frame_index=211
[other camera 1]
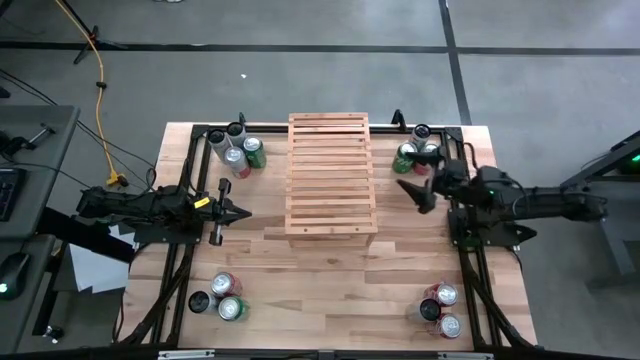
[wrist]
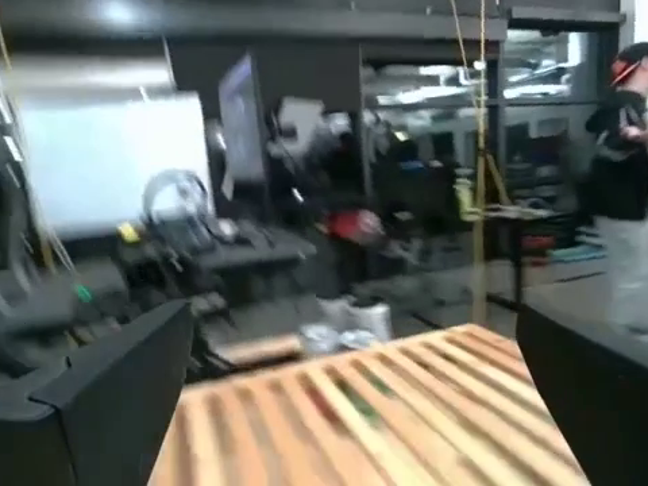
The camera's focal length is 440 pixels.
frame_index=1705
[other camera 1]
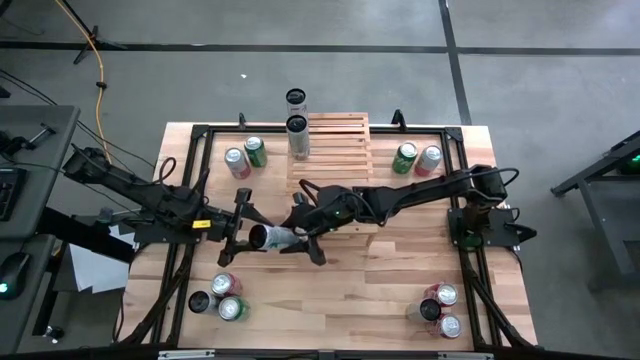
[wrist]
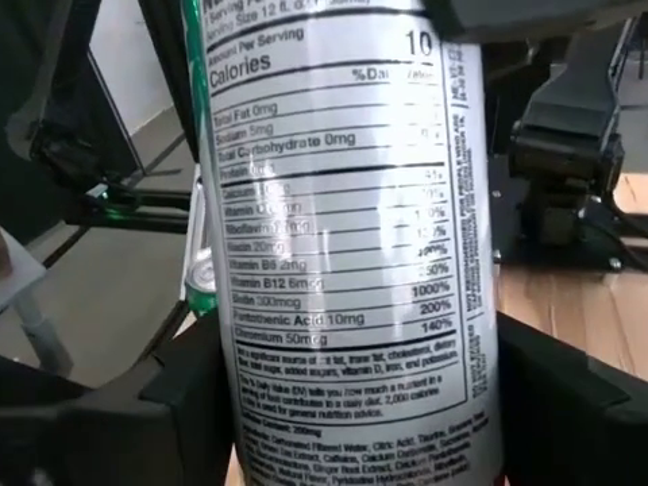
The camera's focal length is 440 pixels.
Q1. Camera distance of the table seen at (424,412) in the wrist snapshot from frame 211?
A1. 33 cm.

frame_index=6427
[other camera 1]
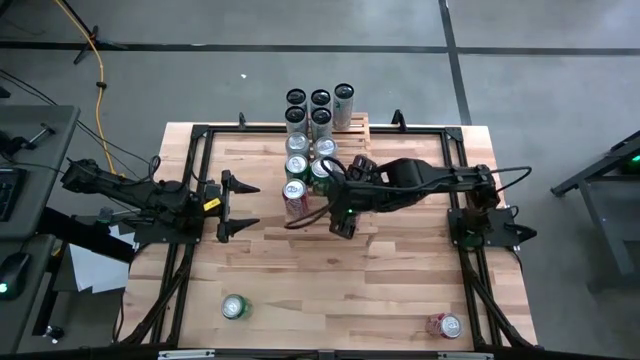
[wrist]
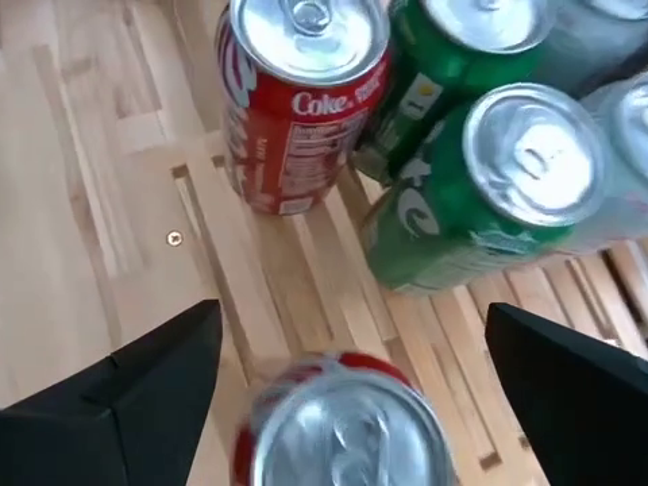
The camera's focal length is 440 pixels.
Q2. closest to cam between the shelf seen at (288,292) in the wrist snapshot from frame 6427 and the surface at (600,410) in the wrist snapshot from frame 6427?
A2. The surface at (600,410) in the wrist snapshot from frame 6427.

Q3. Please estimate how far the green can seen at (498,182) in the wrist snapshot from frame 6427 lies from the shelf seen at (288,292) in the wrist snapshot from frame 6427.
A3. 14 cm.

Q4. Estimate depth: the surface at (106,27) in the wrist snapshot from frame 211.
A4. 280 cm.

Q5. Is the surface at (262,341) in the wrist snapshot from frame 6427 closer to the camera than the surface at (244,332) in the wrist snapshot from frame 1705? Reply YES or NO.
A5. NO.

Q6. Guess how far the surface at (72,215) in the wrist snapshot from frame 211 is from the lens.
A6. 290 cm.

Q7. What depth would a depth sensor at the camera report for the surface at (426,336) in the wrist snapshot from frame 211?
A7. 47 cm.

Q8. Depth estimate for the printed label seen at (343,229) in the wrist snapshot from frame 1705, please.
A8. 7 cm.

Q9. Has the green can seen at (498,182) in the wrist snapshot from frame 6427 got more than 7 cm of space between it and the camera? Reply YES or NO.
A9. YES.

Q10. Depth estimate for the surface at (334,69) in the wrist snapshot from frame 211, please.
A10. 334 cm.

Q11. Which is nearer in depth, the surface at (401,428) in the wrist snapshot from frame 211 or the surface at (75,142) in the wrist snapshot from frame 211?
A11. The surface at (401,428) in the wrist snapshot from frame 211.

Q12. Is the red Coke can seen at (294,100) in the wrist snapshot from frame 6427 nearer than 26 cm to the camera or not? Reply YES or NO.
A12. YES.

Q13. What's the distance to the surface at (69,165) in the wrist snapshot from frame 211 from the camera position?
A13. 287 cm.

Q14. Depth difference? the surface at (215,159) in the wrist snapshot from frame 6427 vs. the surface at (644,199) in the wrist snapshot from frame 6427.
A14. 10 cm.

